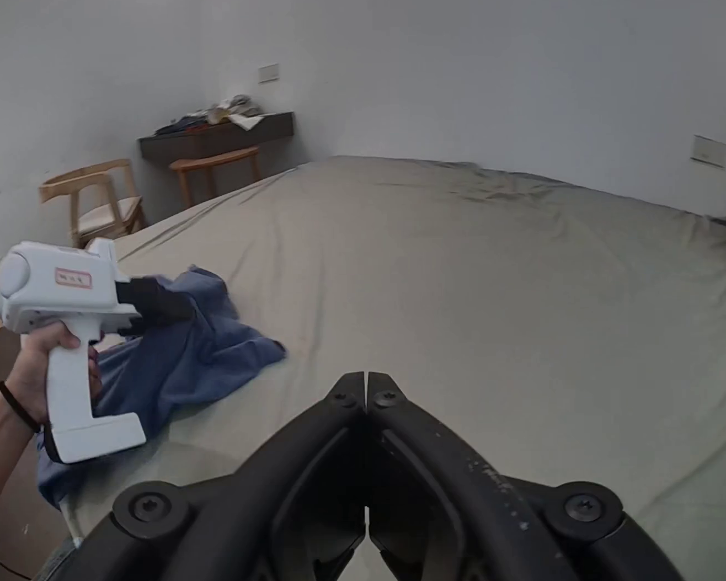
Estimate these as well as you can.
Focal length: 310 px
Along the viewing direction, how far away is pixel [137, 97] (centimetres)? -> roughly 145.5 cm
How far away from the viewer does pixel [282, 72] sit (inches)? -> roughly 56.1 in
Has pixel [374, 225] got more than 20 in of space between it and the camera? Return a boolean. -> true
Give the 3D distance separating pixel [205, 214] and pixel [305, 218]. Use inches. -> roughly 14.2 in
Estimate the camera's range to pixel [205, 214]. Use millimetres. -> roughly 902 mm
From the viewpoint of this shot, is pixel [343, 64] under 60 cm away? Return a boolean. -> false
